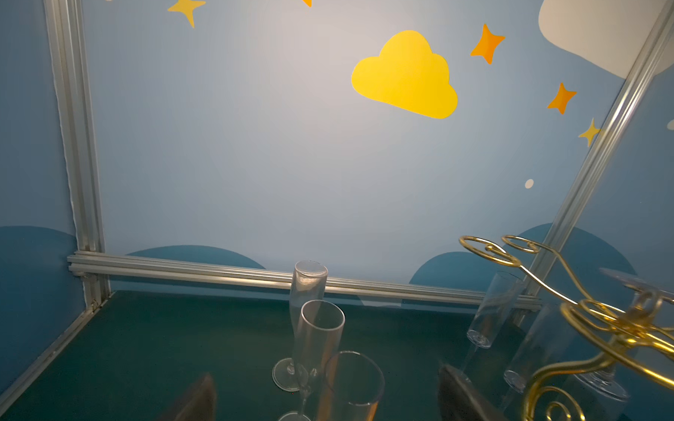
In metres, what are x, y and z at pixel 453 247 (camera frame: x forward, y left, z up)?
(0.722, -0.329, -0.102)

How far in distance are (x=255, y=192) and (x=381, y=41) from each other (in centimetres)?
37.8

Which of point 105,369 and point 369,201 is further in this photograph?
point 369,201

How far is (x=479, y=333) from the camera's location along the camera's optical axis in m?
0.482

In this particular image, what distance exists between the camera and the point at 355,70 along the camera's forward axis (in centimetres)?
53.2

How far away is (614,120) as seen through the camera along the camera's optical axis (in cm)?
70.6

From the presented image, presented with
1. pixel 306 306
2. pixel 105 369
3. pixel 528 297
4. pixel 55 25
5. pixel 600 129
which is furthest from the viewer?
pixel 528 297

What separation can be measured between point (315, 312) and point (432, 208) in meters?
0.480

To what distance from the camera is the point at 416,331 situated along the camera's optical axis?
2.095 feet

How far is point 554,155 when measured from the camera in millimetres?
711

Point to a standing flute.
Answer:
[349, 392]

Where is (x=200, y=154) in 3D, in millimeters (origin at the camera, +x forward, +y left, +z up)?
(503, 274, 102)

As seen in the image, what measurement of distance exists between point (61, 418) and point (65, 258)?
0.293m

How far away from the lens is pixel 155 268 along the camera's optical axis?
0.496 metres

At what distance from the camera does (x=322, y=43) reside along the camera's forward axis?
505 millimetres

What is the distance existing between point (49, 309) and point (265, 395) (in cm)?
43.9

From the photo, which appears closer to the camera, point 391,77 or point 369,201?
point 391,77

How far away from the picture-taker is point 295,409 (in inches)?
14.74
